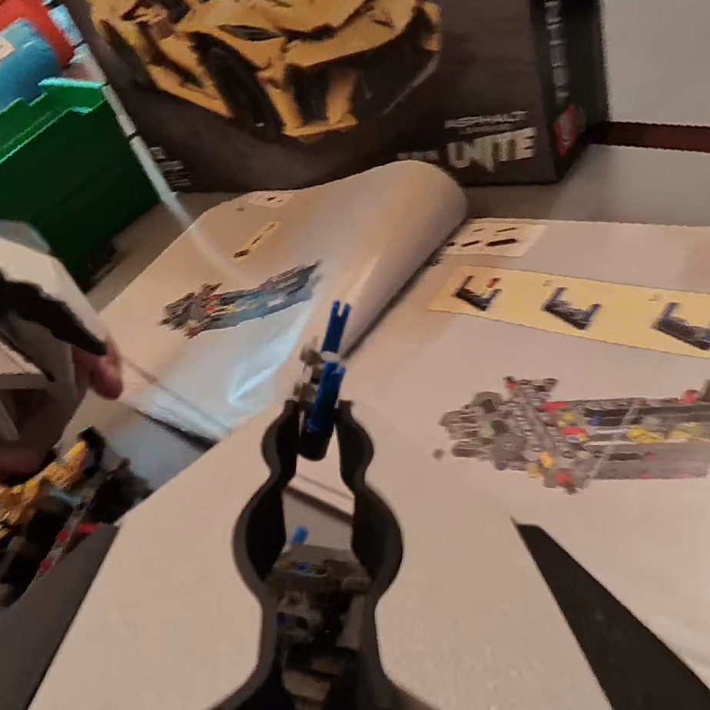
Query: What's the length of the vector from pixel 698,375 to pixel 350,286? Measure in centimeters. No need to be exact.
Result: Best guess: 17 centimeters.
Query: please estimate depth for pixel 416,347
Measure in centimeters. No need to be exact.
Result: I'd say 31 centimeters.
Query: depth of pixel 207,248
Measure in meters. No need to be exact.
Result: It's roughly 0.50 meters from the lens.
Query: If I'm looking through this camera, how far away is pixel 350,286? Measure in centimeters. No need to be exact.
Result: That's 33 centimeters.
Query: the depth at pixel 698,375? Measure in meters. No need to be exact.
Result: Roughly 0.24 meters from the viewpoint.
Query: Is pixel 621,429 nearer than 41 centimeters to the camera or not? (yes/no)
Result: Yes.
